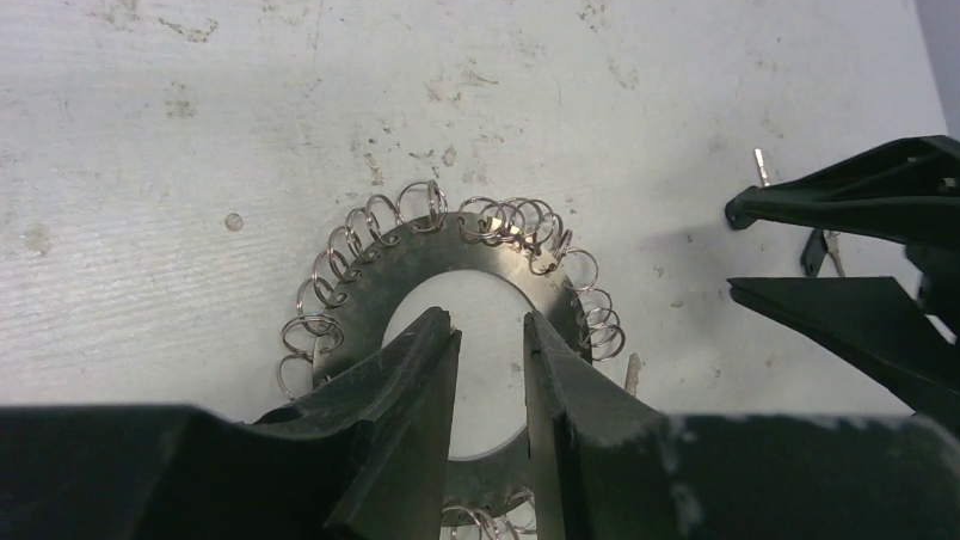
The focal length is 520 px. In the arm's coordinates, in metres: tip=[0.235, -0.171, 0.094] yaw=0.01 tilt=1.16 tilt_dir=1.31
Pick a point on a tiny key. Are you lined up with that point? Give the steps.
Tiny key: at (822, 251)
Spot straight below the gripper: (387, 332)
Gap right in the image ≈ 0.346 m
Gap up in the image ≈ 0.076 m
Image right, in the arm's axes = (cos(yaw), sin(yaw)) = (cos(0.01), sin(0.01)) = (1.000, 0.010)
Image up, in the arm's axes = (-sin(yaw), cos(yaw)) = (-0.010, 1.000)
Move = gap right · image right + gap up · image up = 0.346 · (1.000, 0.010) + 0.076 · (-0.010, 1.000) = (0.345, 0.079) m
Target = tip + move = (0.235, -0.171) + (0.345, 0.079) = (0.580, -0.092) m
Distance to move = √(0.345² + 0.079²) = 0.354 m
Lined up (within 0.02 m)? 0.354 ≥ 0.02, so no
